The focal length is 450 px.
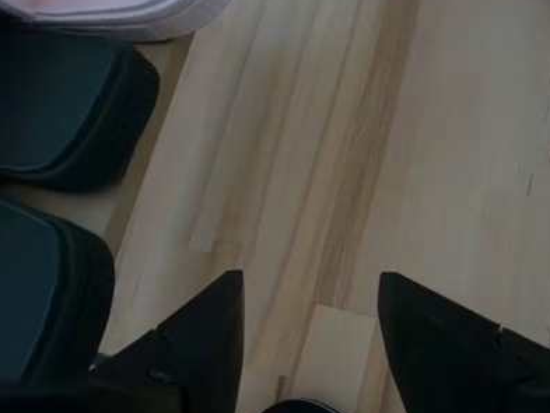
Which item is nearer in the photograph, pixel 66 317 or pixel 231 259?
pixel 66 317

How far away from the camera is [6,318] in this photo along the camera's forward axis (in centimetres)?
17.4

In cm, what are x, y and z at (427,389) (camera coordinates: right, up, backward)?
(2.7, -3.3, -8.0)

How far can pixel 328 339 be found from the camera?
0.951ft

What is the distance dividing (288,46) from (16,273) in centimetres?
28.9

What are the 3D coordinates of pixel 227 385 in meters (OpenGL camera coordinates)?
(-0.009, -0.034, -0.085)

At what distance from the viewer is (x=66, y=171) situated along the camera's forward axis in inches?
8.49

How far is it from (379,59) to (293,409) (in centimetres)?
25.4

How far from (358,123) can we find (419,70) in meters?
0.056

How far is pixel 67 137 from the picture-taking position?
0.215 meters

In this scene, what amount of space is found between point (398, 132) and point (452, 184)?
0.179ft

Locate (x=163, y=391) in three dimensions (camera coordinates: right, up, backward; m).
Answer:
(-0.014, -0.022, -0.054)

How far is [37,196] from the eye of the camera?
23.3 centimetres

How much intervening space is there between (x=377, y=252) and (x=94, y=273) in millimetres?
183

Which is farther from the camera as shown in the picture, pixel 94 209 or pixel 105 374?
pixel 94 209

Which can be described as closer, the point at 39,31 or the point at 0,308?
the point at 0,308

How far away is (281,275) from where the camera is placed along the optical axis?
1.049 ft

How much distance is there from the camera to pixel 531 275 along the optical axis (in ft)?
0.828

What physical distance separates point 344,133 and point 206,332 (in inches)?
11.07

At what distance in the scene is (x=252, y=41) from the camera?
0.411 m

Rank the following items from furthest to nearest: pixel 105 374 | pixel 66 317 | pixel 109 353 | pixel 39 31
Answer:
pixel 109 353, pixel 39 31, pixel 66 317, pixel 105 374

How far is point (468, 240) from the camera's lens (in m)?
0.274

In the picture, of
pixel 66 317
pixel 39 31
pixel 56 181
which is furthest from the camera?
pixel 39 31
